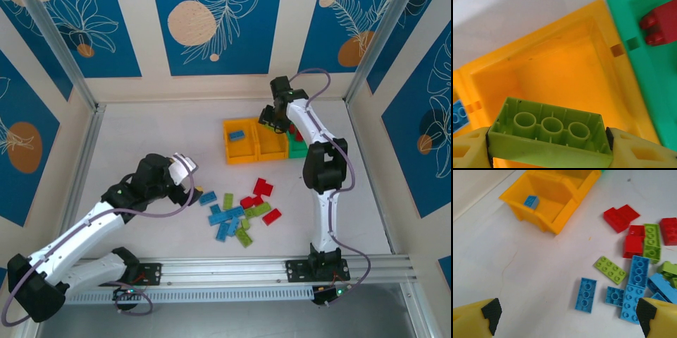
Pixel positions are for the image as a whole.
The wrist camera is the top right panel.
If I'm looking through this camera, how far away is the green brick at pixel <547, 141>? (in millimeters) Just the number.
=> 81
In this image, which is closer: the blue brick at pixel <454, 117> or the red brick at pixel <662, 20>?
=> red brick
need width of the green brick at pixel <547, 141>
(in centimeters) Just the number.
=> 3.1
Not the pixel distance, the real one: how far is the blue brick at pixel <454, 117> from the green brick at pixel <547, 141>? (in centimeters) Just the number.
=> 17.1
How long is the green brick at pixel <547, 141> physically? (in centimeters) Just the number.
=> 5.8
